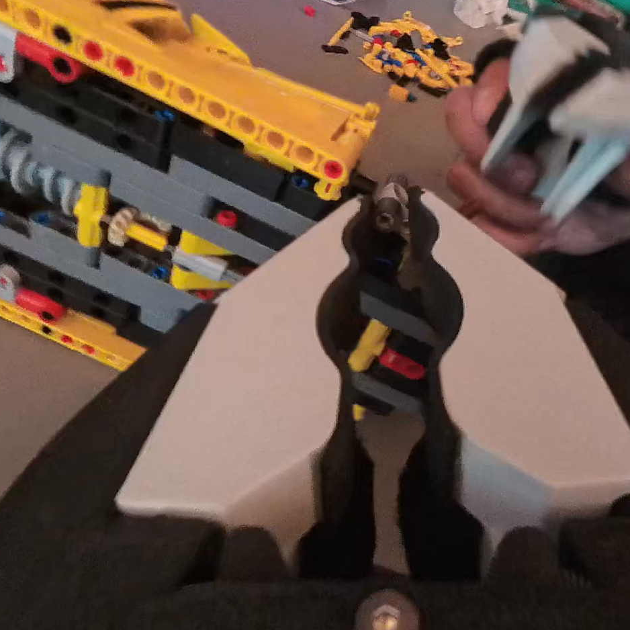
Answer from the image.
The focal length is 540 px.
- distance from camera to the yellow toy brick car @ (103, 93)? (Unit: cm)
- The yellow toy brick car @ (103, 93) has a depth from the camera of 14.3 centimetres.
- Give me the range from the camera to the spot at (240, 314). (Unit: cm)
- From the viewpoint of this photo, the spot at (240, 314) is 9.6 centimetres away.
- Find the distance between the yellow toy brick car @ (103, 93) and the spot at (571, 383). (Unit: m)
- Measured point to point, the yellow toy brick car @ (103, 93) and the spot at (571, 383) are 0.131 metres apart.
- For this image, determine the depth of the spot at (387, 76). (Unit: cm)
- The camera is separated from the spot at (387, 76) by 46.1 centimetres.
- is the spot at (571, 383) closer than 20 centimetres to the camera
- yes
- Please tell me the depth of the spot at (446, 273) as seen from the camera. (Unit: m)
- The camera is separated from the spot at (446, 273) by 0.100 metres.
